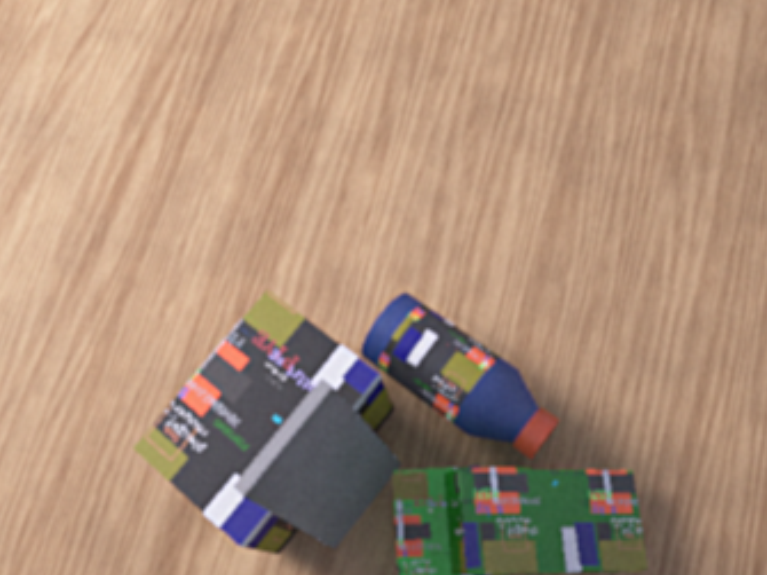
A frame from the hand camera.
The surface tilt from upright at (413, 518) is 90°.
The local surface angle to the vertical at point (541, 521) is 64°.
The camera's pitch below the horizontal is 68°.
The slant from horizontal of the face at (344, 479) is 79°.
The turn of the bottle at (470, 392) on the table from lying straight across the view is 38°.
